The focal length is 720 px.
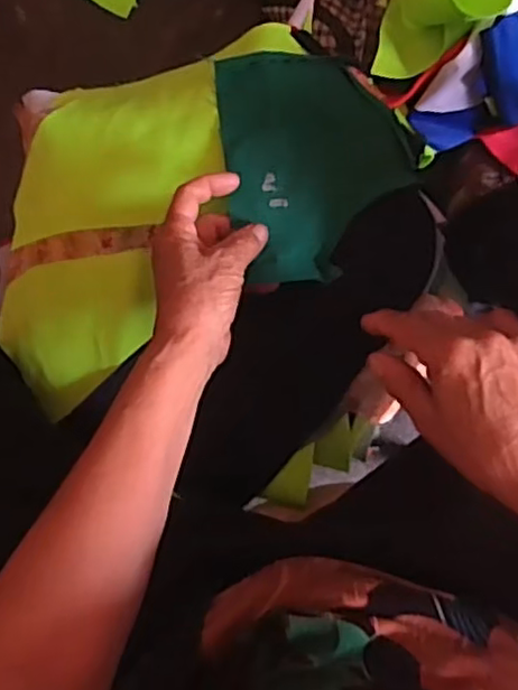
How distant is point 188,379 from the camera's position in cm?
43.5

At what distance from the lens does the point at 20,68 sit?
2.880 feet

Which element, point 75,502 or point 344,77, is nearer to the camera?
point 75,502

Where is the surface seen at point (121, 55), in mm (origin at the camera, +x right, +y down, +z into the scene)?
(-177, -372, 887)

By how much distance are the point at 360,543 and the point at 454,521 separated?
0.273 ft

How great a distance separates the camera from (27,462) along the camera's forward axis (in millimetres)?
523

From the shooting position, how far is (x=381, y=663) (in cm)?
36.3

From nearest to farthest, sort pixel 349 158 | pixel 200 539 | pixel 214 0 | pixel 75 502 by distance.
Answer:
pixel 75 502 → pixel 349 158 → pixel 200 539 → pixel 214 0

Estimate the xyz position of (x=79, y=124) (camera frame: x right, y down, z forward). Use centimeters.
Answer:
(-14.4, -17.6, 55.7)

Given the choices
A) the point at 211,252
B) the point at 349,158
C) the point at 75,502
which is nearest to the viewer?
the point at 75,502

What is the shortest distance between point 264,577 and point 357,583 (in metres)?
0.050

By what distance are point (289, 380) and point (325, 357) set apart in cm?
4.0

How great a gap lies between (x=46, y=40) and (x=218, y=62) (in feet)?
1.451

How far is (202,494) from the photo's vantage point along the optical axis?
663mm

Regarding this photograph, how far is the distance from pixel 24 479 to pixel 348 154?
0.338 m

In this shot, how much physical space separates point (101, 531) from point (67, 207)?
275 mm

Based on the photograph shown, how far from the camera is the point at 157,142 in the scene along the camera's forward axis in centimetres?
54.9

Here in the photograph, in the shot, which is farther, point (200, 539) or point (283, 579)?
point (200, 539)

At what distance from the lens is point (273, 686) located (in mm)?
350

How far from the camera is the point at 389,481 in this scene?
0.665 meters

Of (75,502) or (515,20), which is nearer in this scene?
(75,502)

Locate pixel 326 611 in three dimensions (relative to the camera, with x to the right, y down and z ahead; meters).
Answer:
(0.032, 0.131, 0.373)

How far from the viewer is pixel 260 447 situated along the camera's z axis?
66.7 cm
